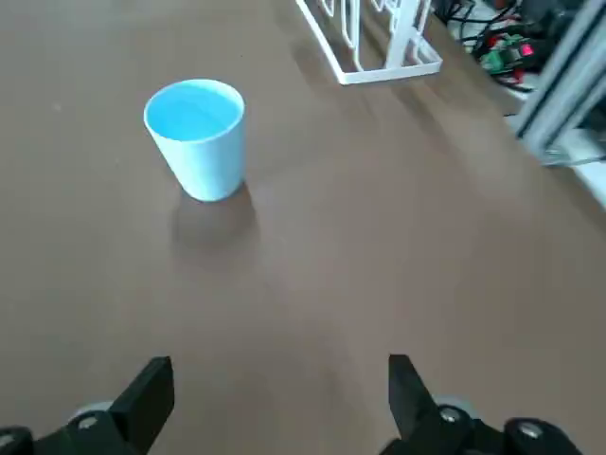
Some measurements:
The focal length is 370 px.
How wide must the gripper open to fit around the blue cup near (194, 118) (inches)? 2.6
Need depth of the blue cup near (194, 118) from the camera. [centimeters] 31.7
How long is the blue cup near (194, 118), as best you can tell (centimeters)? 9.7
